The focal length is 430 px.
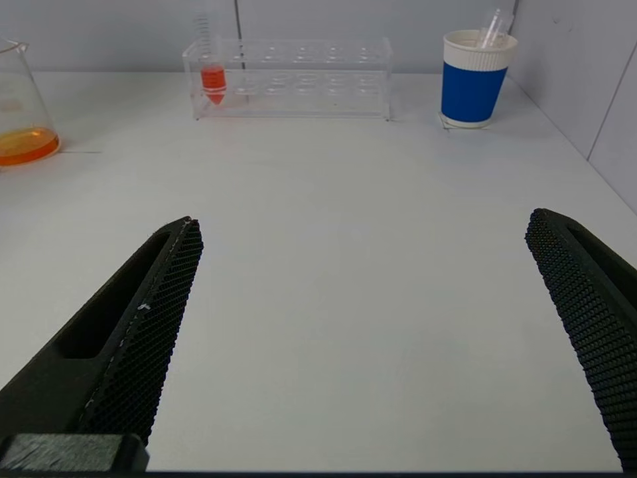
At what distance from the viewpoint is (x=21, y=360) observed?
257mm

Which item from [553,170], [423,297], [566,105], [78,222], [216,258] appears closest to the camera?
[423,297]

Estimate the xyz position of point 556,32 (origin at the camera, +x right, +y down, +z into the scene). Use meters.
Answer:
(0.281, -0.243, 0.502)

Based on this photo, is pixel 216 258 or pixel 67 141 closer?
pixel 216 258

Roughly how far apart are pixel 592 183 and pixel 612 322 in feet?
1.258

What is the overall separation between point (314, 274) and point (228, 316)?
0.067 metres

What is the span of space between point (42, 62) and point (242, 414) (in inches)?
27.55

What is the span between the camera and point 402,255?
326 mm

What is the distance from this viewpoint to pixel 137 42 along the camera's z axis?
2.157 ft

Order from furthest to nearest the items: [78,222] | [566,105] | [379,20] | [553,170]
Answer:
1. [379,20]
2. [566,105]
3. [553,170]
4. [78,222]

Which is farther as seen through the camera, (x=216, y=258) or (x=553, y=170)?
(x=553, y=170)

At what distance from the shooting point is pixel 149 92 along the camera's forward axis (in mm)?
600

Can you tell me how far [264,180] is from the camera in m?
0.412

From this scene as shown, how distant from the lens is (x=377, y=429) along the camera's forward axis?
21.8cm

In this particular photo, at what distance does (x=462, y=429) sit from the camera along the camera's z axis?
21.7cm

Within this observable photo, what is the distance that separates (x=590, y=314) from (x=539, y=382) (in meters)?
0.170

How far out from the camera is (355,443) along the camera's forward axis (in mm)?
213

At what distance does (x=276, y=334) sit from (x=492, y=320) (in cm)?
13.8

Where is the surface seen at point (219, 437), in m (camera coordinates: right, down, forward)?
(-0.050, 0.100, 0.217)

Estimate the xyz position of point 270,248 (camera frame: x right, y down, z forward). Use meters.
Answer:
(-0.037, 0.008, 0.334)

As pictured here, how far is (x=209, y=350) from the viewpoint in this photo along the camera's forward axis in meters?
0.260

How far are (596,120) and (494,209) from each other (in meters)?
0.163
